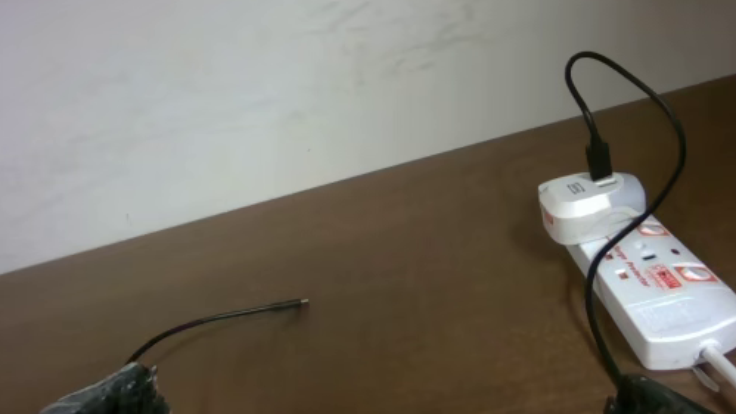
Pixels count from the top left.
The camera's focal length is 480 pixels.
Q1. Not the pixel distance, the real one: how far is the socket at (658, 286) from the point at (373, 333)? [centimetres] No need to be exact.
A1. approximately 20 centimeters

Q2. If I'm looking through this camera, how far away is the socket at (658, 286)? [centimetres] No need to be exact.
A2. approximately 29 centimeters

Q3. The point at (730, 65) — depth? [centimetres] No need to be exact.
A3. approximately 57 centimeters

Q4. What is the depth value of the point at (661, 155)? [centimetres] No need to be exact.
A4. approximately 46 centimeters

Q5. the depth at the point at (373, 333)? [centimetres] No need to be exact.
A5. approximately 36 centimeters

Q6. From the point at (661, 155), how far is the point at (429, 106)? [centimetres] No need to be exact.
A6. approximately 26 centimeters

